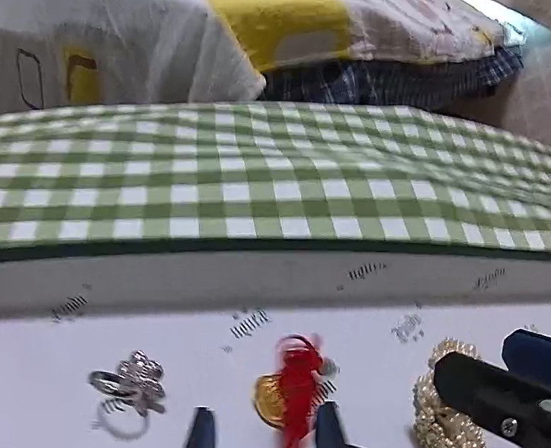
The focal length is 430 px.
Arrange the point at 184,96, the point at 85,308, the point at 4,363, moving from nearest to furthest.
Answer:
the point at 4,363 < the point at 85,308 < the point at 184,96

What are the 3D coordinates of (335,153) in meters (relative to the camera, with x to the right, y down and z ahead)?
(0.042, -0.051, 0.306)

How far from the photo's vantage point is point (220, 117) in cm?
33.9

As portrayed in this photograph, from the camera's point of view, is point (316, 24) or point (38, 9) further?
point (38, 9)

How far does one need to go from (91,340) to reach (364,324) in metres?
0.116

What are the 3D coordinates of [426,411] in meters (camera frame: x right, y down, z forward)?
(0.059, 0.070, 0.148)

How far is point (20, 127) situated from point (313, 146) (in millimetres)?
249

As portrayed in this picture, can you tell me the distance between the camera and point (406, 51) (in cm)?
68.7

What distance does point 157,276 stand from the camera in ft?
0.536

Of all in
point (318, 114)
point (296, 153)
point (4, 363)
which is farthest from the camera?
point (318, 114)

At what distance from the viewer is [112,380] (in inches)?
5.68

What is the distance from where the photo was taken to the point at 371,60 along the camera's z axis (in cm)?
59.5

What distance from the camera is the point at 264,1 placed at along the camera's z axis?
16.56 inches

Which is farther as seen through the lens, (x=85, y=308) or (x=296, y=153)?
(x=296, y=153)

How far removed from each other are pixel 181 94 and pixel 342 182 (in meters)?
0.233

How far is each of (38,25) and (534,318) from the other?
70.0 cm

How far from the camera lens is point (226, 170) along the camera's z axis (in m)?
0.261

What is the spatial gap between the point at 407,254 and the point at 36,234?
18.3 cm

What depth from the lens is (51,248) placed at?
149 millimetres

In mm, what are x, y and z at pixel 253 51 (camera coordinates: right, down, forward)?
(-21, -176, 411)

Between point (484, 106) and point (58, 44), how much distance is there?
154.8 cm

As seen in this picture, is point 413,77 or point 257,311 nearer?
point 257,311

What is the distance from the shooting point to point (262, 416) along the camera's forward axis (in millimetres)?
143
